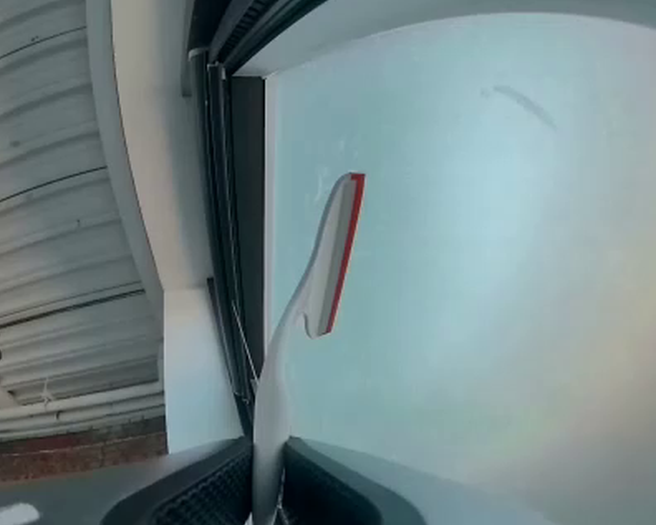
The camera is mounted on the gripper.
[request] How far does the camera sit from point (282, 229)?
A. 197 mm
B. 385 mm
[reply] B. 385 mm
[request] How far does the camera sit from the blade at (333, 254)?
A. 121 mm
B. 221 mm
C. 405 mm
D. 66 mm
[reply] A. 121 mm
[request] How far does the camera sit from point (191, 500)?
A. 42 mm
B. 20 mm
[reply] A. 42 mm
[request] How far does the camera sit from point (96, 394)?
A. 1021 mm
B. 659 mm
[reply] A. 1021 mm
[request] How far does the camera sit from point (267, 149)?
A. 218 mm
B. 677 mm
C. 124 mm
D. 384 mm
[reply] D. 384 mm
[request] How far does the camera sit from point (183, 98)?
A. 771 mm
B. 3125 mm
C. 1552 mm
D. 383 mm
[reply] A. 771 mm
